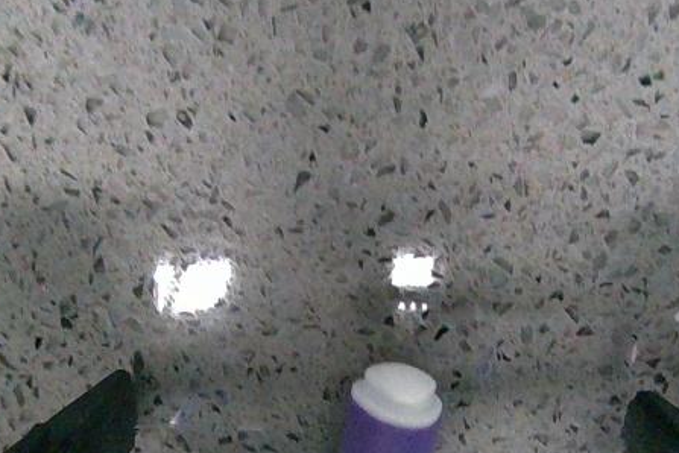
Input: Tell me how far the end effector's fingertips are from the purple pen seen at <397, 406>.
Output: 0.8 cm
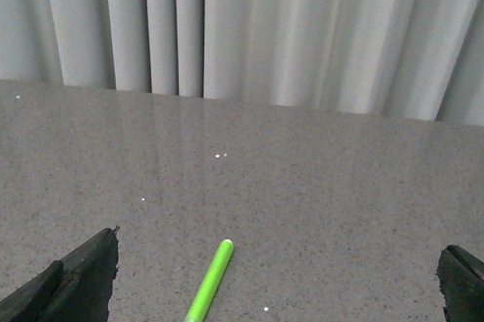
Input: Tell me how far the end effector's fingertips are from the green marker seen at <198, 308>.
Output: 26.4 cm
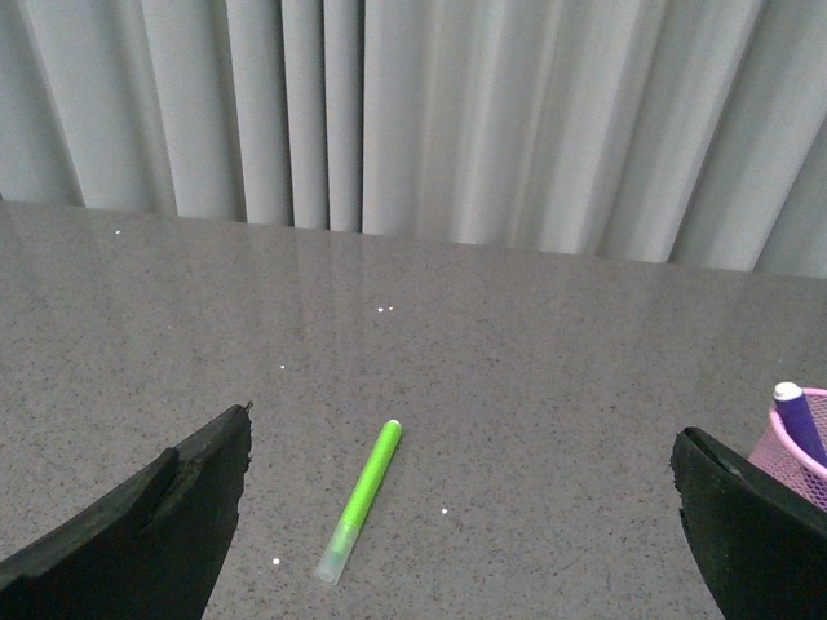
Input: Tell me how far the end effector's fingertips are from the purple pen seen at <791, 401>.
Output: 30.8 cm
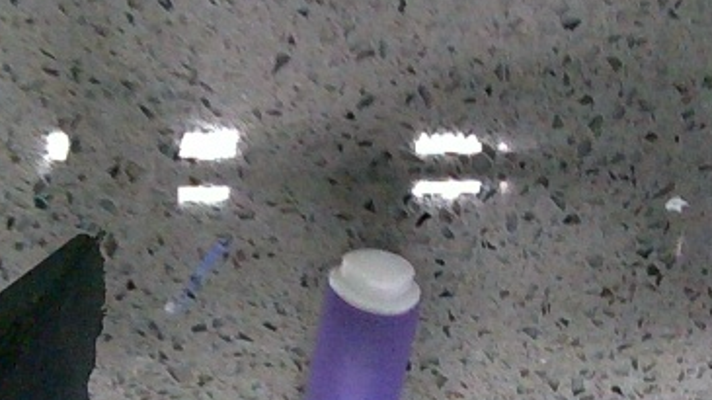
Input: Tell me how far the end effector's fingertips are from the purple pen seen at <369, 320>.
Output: 2.1 cm
